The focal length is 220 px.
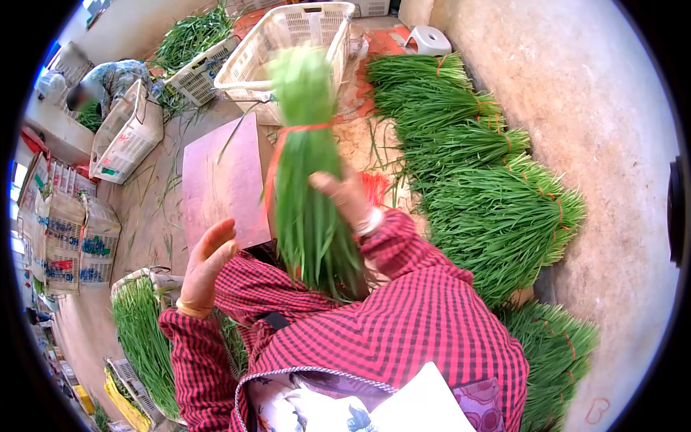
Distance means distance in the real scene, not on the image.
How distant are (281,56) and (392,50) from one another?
3.562 ft

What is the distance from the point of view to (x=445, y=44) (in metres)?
0.848

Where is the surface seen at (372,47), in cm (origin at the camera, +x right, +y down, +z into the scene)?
(14.6, -96.0, 102.7)

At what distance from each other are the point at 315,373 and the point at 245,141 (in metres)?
0.665

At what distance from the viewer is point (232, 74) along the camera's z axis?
713mm

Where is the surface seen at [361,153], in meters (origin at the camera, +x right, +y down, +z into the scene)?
(0.060, -0.248, 0.925)

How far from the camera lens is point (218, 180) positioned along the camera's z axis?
0.613 meters

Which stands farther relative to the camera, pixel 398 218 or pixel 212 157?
pixel 212 157

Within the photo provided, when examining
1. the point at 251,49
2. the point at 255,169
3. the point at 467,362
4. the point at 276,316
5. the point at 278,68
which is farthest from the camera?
the point at 251,49

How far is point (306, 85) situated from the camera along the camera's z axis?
0.291 meters

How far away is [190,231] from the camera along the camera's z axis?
591mm

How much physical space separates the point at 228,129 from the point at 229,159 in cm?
12.3

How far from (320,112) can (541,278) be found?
1.119 meters

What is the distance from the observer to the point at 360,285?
15.22 inches

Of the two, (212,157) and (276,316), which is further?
(212,157)

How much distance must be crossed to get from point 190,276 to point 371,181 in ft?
2.427

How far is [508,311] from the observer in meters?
0.714

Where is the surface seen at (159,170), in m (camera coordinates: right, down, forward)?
(-1.154, -0.251, 0.969)

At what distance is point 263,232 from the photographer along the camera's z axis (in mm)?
588

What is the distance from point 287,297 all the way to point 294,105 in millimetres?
370

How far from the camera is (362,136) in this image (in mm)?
939

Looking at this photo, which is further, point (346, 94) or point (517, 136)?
point (346, 94)

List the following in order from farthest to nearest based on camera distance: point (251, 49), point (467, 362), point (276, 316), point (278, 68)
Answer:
point (251, 49) → point (276, 316) → point (278, 68) → point (467, 362)
